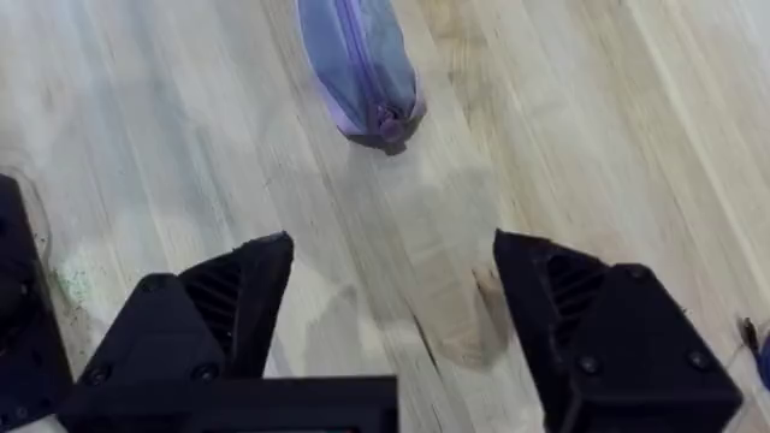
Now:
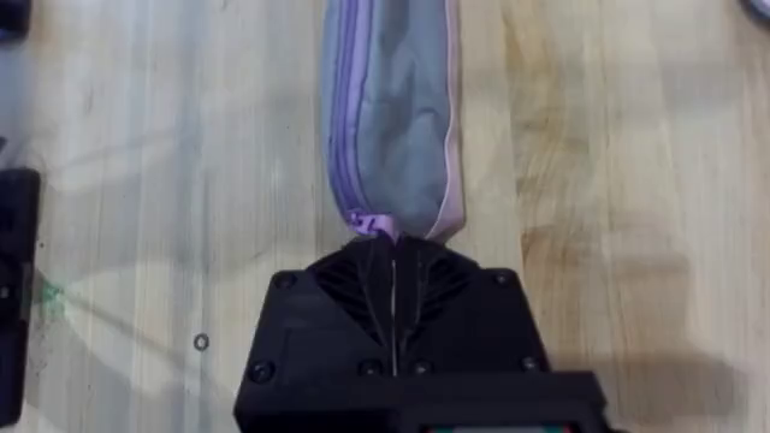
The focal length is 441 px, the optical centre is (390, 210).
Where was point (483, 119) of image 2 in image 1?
[411, 37]
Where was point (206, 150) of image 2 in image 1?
[191, 113]
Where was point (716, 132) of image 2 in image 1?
[556, 14]
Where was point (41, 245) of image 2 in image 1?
[42, 241]
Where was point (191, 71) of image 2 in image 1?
[152, 51]
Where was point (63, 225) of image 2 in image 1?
[61, 216]
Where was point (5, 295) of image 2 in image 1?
[24, 291]
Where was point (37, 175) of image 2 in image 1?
[13, 180]
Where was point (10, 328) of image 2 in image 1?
[38, 322]
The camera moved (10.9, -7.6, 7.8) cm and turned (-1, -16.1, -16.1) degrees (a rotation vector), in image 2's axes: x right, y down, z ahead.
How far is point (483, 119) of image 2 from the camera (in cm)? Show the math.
Match in image 1: (411, 37)
Lens distortion: small
Corrected for the turn = (411, 37) rotated by (1, 16.1, 16.1) degrees = (593, 47)
Parallax in x = 593 - 483 = 110 px
Pixels from centre = 593 - 390 = 203 px
Depth = (focal length · move right - pixels from centre · move ahead) / parallax = (441 · 10.9 - 203 · 7.8) / 110 = (4806.9 - 1583.4) / 110 = 3223.5 / 110 = 29.3 cm
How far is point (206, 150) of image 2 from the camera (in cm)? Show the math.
Match in image 1: (191, 113)
Lens distortion: small
Corrected for the turn = (191, 113) rotated by (1, 16.1, 16.1) degrees = (357, 81)
Parallax in x = 357 - 206 = 151 px
Pixels from centre = 357 - 390 = -33 px
Depth = (focal length · move right - pixels from centre · move ahead) / parallax = (441 · 10.9 - (-33) · 7.8) / 151 = (4806.9 - (-257.4)) / 151 = 5064.3 / 151 = 33.5 cm
